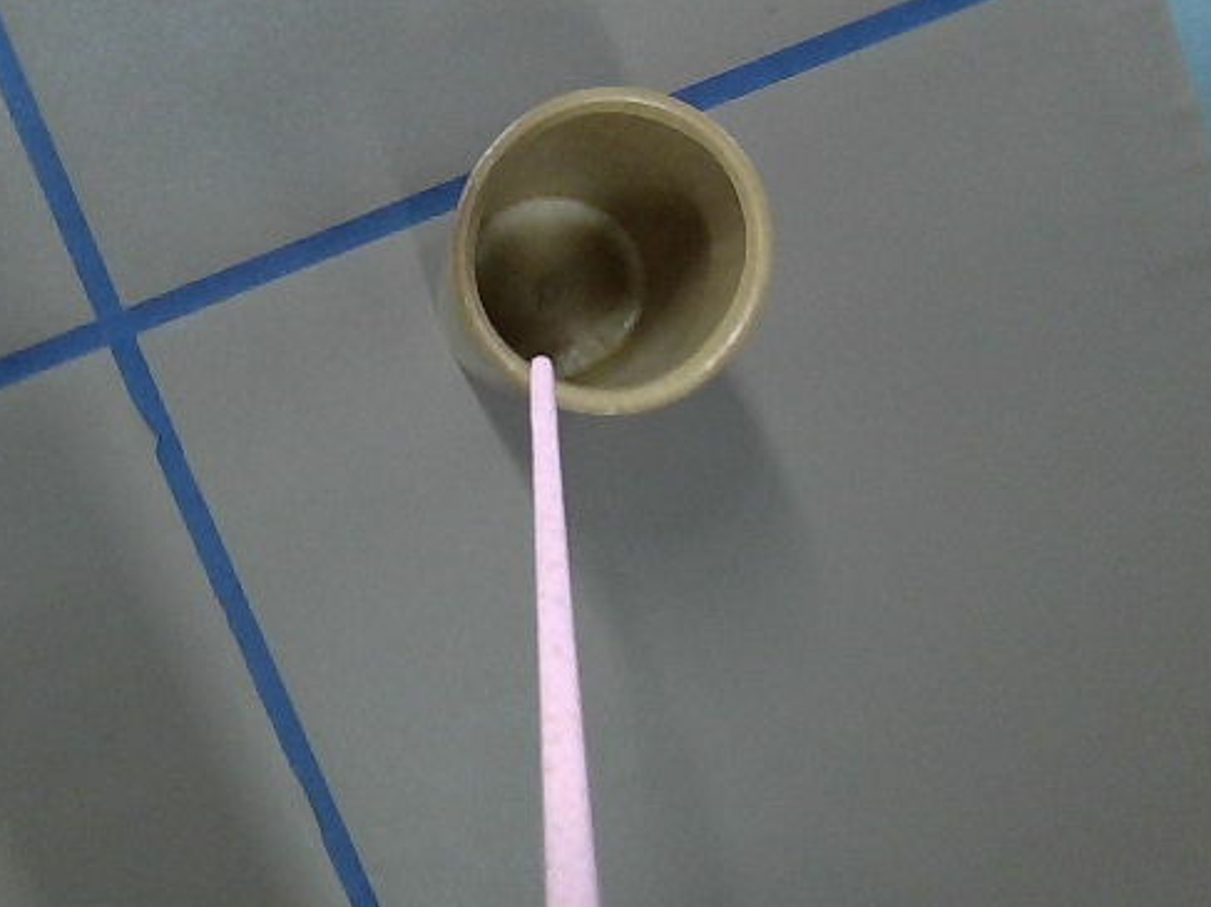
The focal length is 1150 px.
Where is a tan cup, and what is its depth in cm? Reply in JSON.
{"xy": [610, 227], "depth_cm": 40.7}
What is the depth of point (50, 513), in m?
0.417
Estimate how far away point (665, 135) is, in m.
0.297
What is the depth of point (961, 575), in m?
0.441
